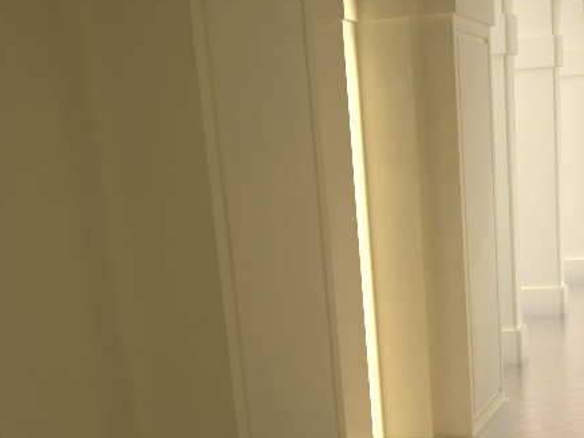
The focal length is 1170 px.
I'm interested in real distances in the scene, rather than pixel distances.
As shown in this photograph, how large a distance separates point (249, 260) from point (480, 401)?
4823 mm

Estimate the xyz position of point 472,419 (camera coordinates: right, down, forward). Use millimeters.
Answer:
(1421, 1548, 9208)

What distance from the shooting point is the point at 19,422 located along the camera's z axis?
4268 mm

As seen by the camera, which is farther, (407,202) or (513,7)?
(513,7)

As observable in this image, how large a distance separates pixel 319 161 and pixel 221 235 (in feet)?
4.27

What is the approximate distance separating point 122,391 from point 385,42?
4.79 meters

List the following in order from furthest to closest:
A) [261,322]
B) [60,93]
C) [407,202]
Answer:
[407,202], [261,322], [60,93]

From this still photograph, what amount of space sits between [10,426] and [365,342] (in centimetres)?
506

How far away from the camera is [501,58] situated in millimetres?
14099

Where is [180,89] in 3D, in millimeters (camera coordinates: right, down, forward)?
(-425, -479, 4880)

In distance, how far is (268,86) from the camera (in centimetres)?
554

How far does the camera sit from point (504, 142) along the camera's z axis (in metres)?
14.1

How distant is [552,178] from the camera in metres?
17.8

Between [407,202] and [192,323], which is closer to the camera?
[192,323]

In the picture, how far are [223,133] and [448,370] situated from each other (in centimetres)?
470

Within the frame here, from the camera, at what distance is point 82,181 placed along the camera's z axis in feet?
15.9

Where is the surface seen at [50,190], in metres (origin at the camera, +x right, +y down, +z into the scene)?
(-0.89, -0.09, 4.63)

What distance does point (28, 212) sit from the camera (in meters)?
4.48

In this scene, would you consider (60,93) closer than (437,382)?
Yes

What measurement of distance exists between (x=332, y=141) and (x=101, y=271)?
14.1ft

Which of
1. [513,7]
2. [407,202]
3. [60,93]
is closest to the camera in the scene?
[60,93]

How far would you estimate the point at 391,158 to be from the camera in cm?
916

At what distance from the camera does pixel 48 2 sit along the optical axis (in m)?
4.77
